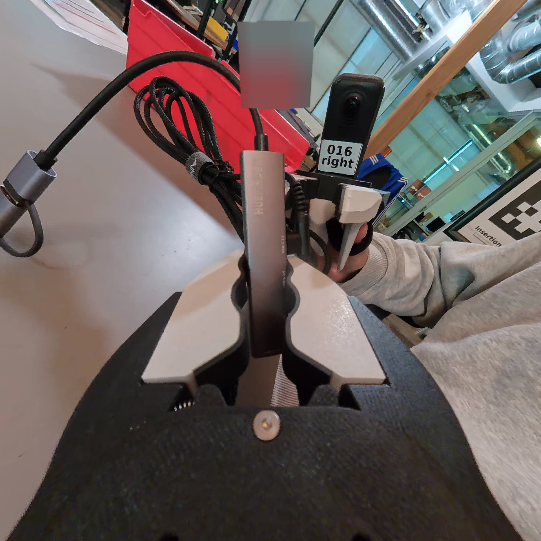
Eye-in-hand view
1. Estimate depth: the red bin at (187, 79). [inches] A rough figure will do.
13 in
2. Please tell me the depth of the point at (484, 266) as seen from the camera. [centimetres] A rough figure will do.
29 cm
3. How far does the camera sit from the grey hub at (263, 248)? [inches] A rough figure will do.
4 in
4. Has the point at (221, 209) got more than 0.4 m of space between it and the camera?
nope
